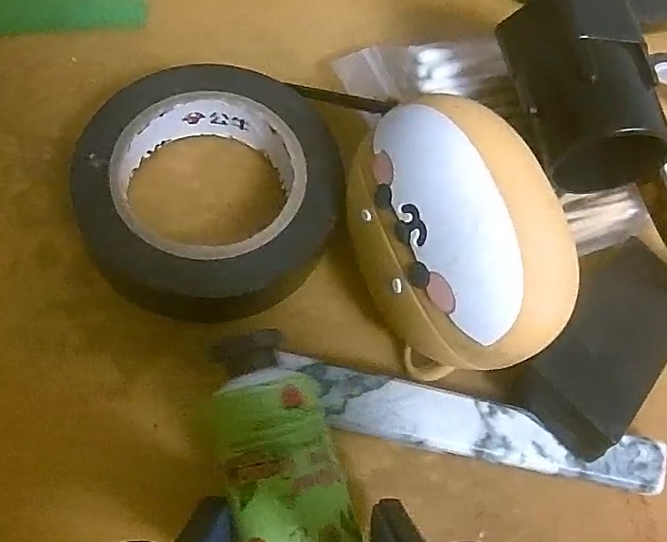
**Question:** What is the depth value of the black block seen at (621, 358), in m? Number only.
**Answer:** 0.180

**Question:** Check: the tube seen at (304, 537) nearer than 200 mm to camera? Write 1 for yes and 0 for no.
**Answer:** 1

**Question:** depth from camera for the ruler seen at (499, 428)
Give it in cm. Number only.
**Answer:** 17.5

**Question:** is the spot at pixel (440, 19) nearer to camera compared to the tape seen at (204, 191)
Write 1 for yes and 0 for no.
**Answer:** 0

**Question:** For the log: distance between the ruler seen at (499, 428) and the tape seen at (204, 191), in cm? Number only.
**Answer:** 10.4

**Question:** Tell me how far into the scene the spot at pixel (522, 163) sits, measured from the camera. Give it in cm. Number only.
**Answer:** 15.9

